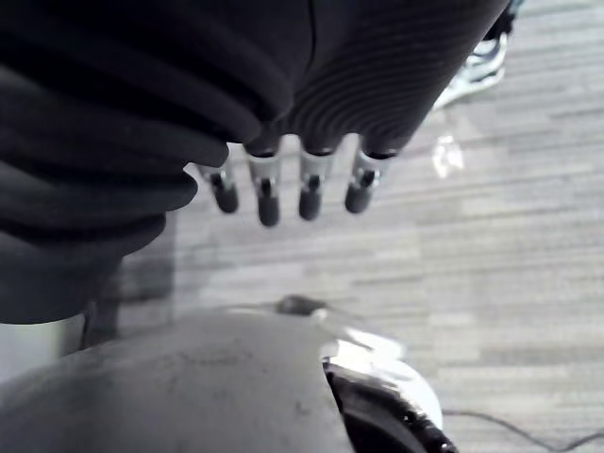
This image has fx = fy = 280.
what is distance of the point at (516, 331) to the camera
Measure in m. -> Maybe 0.492m.
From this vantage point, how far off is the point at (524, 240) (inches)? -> I'd estimate 20.3in.
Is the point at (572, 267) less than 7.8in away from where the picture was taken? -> No.
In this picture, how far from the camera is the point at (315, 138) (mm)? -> It's roughly 102mm from the lens.
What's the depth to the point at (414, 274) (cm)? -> It's 54.5cm away.
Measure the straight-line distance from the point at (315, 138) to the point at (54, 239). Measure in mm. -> About 88mm, straight-line.
